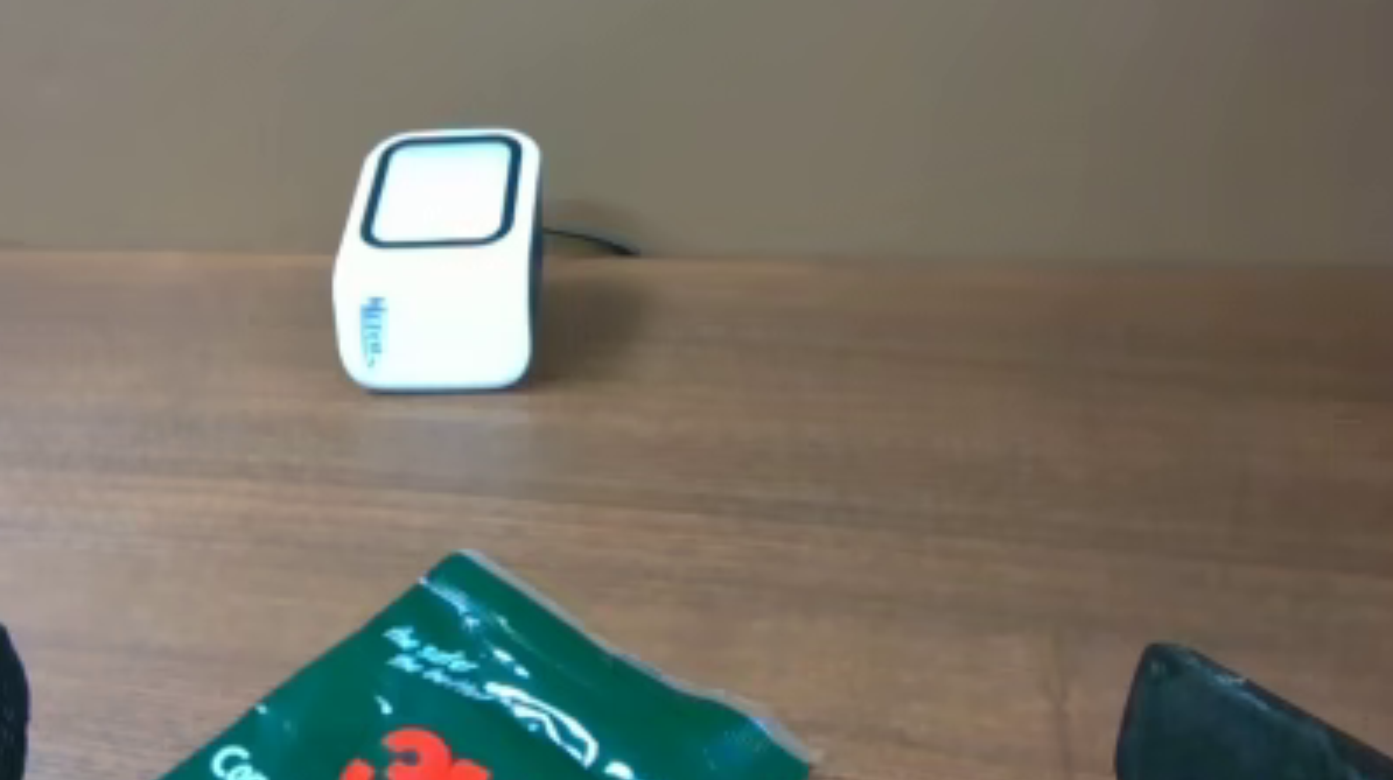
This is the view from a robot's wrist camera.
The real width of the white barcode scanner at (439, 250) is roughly 9.3 cm.
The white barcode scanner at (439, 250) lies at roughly 51.6 cm from the camera.
